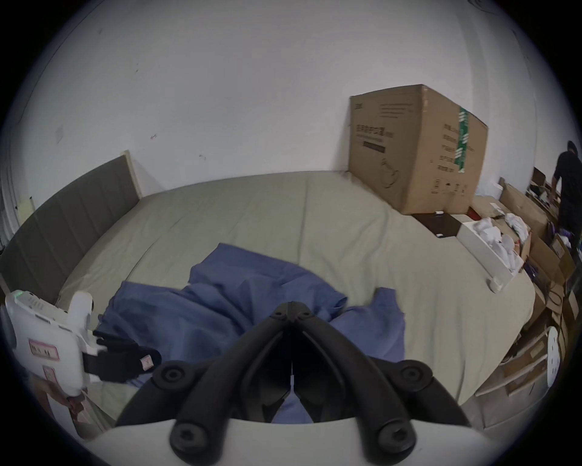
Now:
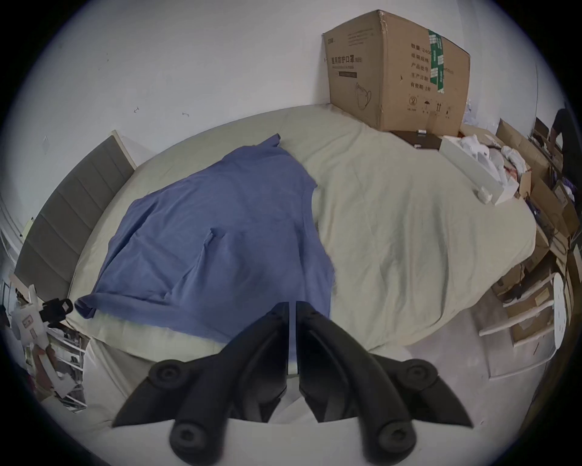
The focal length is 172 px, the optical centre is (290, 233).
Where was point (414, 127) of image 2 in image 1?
[433, 209]
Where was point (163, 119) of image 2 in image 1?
[178, 156]
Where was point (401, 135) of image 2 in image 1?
[423, 221]
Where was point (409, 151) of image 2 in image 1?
[432, 243]
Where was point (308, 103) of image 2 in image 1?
[327, 169]
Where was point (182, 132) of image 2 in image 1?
[196, 174]
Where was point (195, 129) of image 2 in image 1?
[210, 175]
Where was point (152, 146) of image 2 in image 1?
[162, 180]
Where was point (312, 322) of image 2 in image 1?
on the gripper
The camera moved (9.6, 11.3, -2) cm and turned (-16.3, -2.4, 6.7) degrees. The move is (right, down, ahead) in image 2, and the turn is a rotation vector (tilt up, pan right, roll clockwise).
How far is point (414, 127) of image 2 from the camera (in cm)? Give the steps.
Match in image 1: (433, 209)
Lens distortion: too large to triangulate
Estimated depth ≈ 50.6 cm
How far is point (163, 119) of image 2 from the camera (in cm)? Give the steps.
Match in image 1: (178, 156)
Lens distortion: too large to triangulate
Estimated depth ≈ 76.6 cm
